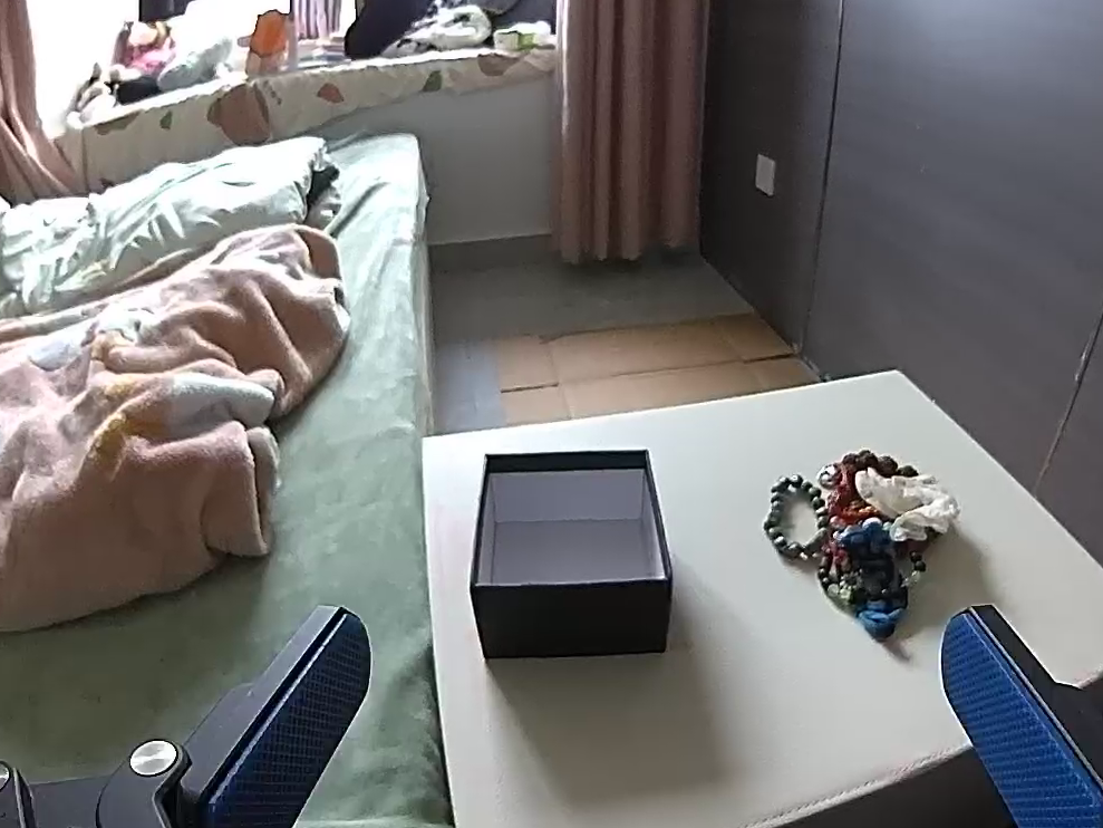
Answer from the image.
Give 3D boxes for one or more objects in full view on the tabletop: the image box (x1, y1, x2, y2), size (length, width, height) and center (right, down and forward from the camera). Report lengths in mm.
1. black open box: [471, 451, 671, 658]; [121, 115, 59]; [9, 79, 393] mm

